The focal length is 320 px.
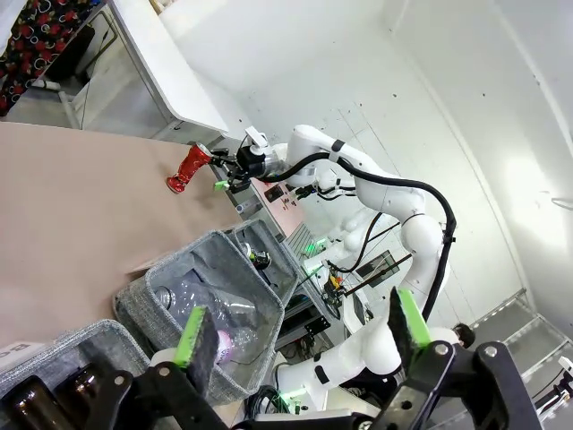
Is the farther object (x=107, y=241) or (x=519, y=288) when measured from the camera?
(x=519, y=288)

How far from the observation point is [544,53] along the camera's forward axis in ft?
4.315

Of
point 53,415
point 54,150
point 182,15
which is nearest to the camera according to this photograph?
point 53,415

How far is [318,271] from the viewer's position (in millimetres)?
2111

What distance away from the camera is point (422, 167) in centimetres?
344.0

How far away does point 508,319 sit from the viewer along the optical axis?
3.300 m

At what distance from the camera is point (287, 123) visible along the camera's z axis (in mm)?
3710

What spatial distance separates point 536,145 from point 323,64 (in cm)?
250.3

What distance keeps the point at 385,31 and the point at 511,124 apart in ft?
6.325

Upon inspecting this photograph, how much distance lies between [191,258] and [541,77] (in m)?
2.269

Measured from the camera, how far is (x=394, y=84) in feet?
10.992

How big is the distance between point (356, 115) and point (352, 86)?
1.133ft

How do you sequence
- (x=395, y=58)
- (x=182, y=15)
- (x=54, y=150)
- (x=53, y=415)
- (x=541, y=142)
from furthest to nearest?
(x=395, y=58) → (x=541, y=142) → (x=182, y=15) → (x=54, y=150) → (x=53, y=415)

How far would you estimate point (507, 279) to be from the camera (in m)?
3.358

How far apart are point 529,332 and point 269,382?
3.567 meters

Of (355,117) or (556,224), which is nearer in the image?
(556,224)

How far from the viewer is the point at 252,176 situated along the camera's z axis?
89.7 centimetres

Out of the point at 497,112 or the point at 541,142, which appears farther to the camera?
the point at 497,112

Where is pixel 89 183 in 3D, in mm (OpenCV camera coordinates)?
(-339, -64, 486)

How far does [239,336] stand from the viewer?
0.616 metres

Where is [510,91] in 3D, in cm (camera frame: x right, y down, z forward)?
(170.5, -97.7, 191.8)

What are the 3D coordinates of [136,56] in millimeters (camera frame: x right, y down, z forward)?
(-595, -645, 1075)

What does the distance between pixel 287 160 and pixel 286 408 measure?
27.49 inches
